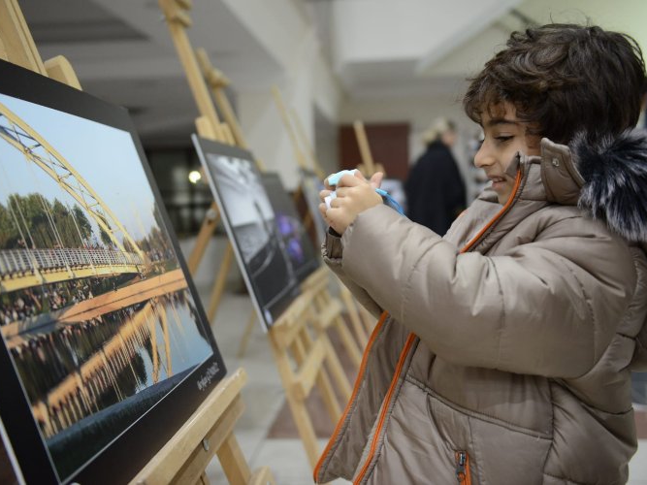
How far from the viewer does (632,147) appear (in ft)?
2.56

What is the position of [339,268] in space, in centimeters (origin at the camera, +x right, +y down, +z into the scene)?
(3, 4, 92)

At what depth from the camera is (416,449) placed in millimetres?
822

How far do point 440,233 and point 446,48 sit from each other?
10.6ft

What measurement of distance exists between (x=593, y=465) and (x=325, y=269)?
2035 mm

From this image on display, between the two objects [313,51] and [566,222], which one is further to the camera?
[313,51]

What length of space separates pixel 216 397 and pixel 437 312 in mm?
445

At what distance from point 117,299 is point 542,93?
0.68 meters

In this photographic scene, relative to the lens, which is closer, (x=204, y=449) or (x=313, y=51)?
(x=204, y=449)

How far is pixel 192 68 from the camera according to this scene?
1816 mm

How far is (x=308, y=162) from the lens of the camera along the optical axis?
5.48 m

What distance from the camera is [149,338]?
0.86 meters

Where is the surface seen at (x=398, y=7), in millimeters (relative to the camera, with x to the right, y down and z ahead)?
(814, -2565, 6228)

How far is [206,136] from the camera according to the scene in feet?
5.92

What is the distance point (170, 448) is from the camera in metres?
0.77

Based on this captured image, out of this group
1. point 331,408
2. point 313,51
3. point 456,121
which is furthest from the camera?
point 456,121

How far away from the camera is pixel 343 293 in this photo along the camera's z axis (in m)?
3.16

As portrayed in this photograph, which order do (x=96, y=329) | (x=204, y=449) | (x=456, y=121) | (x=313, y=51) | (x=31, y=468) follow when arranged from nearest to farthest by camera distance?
(x=31, y=468), (x=96, y=329), (x=204, y=449), (x=313, y=51), (x=456, y=121)

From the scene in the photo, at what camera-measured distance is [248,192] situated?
1818mm

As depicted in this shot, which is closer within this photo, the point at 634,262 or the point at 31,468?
the point at 31,468

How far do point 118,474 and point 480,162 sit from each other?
677 mm

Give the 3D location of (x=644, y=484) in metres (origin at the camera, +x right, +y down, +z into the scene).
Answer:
(0.99, 0.75, 1.77)

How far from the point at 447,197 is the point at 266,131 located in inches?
65.3
